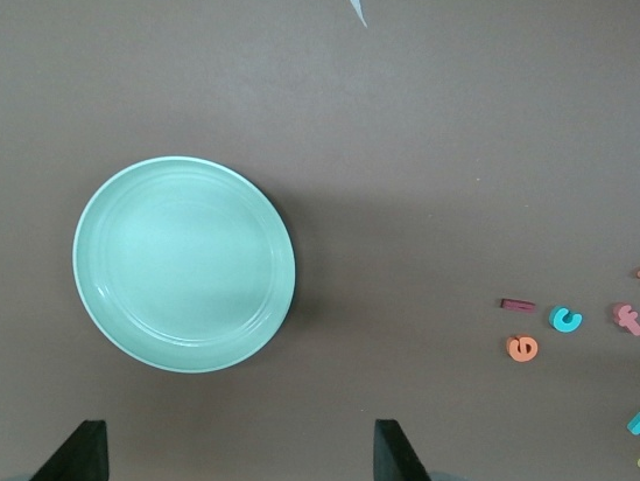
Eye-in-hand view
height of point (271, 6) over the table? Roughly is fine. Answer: Its height is 0 in.
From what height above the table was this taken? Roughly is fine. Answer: It's 16 in up.
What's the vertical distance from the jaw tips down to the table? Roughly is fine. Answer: The drop is 10 in.
